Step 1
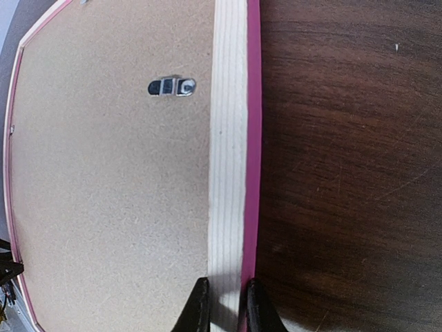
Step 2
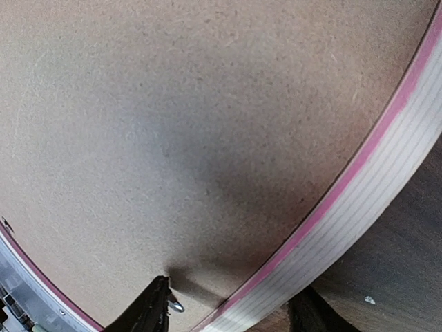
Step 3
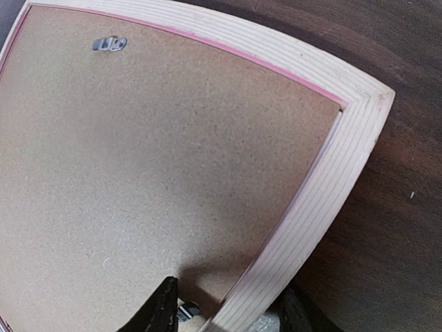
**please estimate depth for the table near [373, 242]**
8.0 cm

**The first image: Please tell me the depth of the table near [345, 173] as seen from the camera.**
8.2 cm

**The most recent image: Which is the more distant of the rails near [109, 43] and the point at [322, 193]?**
the rails near [109, 43]

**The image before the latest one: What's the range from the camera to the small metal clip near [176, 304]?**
10.4 cm

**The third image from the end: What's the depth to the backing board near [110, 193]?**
12.5 cm

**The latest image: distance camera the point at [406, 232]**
7.6 cm

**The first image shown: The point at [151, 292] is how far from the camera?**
11.8 cm

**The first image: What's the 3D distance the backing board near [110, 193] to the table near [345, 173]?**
12.1 cm

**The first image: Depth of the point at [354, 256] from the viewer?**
7.9 cm

